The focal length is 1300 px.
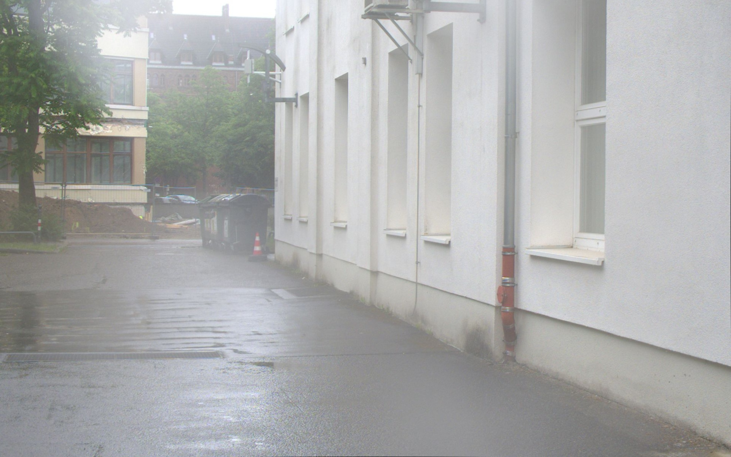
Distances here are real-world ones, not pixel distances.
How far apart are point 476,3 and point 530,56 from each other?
62.2 inches

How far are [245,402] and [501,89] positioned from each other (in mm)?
4078

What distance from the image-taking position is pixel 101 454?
7.74 metres

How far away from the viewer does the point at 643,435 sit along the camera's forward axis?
8.54 metres

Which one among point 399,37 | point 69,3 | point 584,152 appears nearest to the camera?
point 584,152

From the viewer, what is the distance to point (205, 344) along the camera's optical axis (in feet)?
45.9

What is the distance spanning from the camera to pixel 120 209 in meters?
57.6

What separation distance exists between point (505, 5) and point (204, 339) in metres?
5.00

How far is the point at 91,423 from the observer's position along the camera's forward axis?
8.81m

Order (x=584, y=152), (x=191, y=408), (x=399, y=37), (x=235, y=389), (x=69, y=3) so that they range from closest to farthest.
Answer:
(x=191, y=408) < (x=235, y=389) < (x=584, y=152) < (x=399, y=37) < (x=69, y=3)

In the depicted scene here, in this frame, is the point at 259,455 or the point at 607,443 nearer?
the point at 259,455

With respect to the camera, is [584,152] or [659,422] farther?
[584,152]

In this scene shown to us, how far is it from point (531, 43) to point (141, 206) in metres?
59.5

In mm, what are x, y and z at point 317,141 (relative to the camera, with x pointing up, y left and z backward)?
(1528, 841, -24271)

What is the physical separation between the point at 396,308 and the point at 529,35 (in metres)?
5.71

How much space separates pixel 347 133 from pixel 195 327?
233 inches

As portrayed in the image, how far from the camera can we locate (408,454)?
26.1 ft

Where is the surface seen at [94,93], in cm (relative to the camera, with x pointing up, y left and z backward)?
(357, 740, -3601)

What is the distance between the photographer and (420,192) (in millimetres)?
15329

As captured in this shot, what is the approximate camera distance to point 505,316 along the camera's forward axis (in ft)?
39.6

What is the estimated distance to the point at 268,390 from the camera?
1071 cm

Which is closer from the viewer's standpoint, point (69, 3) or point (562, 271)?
point (562, 271)

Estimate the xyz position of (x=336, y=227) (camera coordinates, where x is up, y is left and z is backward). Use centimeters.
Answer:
(-6, 44, -2138)
